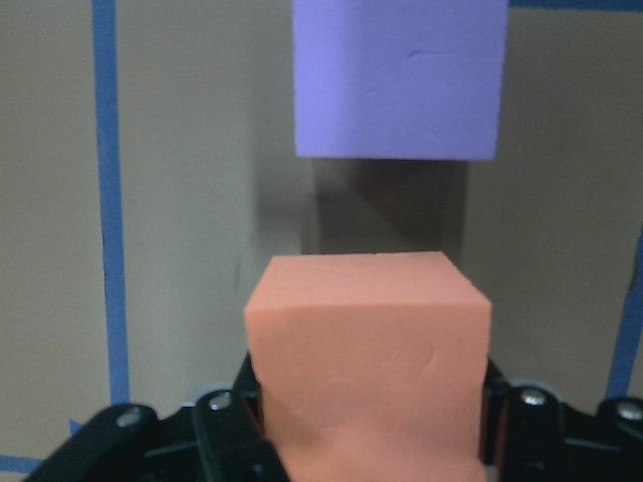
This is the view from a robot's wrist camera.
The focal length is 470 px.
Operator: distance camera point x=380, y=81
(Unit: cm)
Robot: 13.5
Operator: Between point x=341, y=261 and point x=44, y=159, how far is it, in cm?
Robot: 14.6
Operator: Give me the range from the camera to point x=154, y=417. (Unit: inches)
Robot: 4.1
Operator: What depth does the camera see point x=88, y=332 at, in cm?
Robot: 22.0
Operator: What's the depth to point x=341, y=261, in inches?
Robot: 6.2
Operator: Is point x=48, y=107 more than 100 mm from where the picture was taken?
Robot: yes
